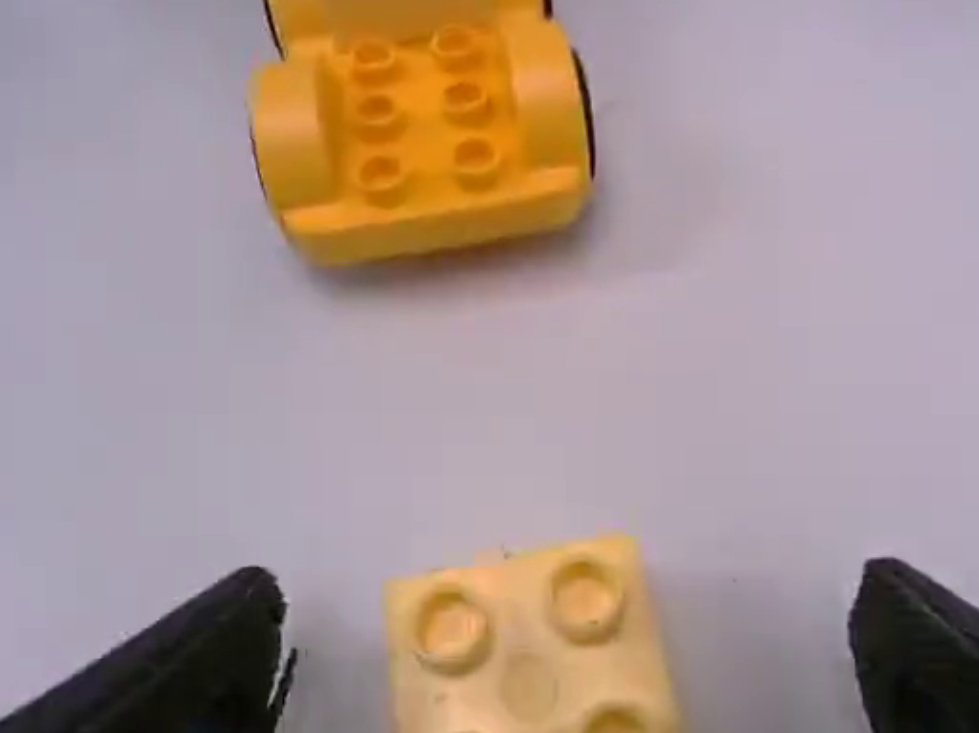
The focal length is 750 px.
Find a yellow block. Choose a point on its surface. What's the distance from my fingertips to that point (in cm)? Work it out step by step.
Where the fingertips would meet: at (572, 606), depth: about 9.5 cm
Yellow block: at (529, 665), depth: about 8.8 cm
Forward = object depth - fingertip depth = 8.8 - 9.5 = -0.7 cm
Right of the fingertips: about -0.5 cm
Down from the fingertips: about 0.5 cm
Total distance = sqrt(forward^2 + right^2 + down^2) = sqrt((-0.7)^2 + (-0.5)^2 + 0.5^2) = 1.0 cm
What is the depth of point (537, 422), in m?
0.130
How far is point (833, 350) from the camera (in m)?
0.136
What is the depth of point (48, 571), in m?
0.118
